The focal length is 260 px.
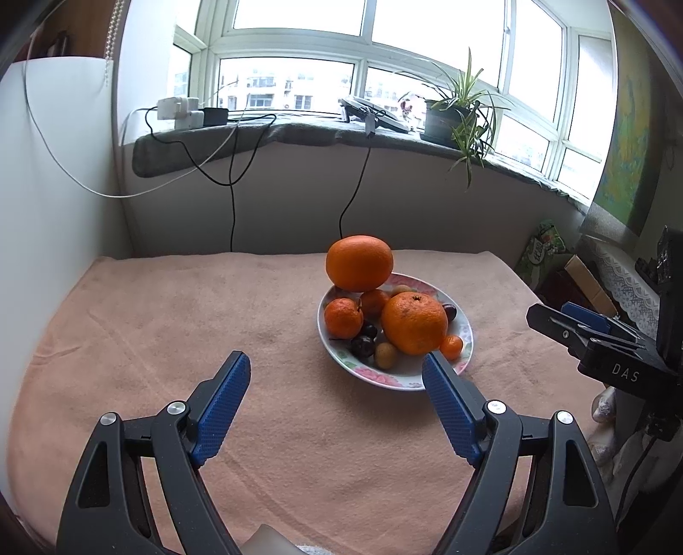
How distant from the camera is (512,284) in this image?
1.404ft

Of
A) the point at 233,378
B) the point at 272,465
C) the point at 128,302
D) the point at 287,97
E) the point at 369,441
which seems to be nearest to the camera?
the point at 233,378

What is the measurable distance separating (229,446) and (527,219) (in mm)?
943

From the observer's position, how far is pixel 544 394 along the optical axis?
0.232m

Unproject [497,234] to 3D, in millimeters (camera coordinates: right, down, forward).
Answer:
(497, -153, 687)

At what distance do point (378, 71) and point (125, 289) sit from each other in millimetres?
1339

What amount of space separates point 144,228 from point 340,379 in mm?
530

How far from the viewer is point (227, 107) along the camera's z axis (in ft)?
3.128

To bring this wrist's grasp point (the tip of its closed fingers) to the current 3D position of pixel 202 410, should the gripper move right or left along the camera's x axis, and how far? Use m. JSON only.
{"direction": "left", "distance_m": 0.042}

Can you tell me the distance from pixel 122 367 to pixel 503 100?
1.954m

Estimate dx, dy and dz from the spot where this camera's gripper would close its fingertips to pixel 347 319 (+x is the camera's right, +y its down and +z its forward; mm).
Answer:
(11, -2, 115)

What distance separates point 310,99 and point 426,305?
47.38 inches

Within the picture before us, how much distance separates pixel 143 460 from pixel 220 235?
45.4 centimetres

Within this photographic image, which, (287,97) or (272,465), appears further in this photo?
(287,97)

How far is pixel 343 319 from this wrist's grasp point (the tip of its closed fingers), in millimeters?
115

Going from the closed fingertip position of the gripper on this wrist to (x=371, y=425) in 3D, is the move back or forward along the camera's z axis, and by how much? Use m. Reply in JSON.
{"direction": "forward", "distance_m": 0.078}

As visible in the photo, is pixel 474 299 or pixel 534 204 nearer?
pixel 474 299

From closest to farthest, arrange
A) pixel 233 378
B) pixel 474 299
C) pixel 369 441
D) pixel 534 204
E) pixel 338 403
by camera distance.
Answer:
pixel 233 378 → pixel 369 441 → pixel 338 403 → pixel 474 299 → pixel 534 204

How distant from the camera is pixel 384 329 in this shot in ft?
0.880

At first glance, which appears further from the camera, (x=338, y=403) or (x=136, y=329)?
(x=136, y=329)

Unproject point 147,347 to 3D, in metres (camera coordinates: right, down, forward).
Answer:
(-0.215, 0.072, 0.237)

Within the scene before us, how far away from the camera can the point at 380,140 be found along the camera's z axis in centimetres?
46.8

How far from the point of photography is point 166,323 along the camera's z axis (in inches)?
10.62

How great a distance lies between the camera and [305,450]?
0.184 m

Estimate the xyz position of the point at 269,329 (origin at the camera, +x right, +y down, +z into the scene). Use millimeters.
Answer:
(-76, 52, 289)

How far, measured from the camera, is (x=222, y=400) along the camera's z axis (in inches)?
3.15

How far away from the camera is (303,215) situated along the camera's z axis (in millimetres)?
523
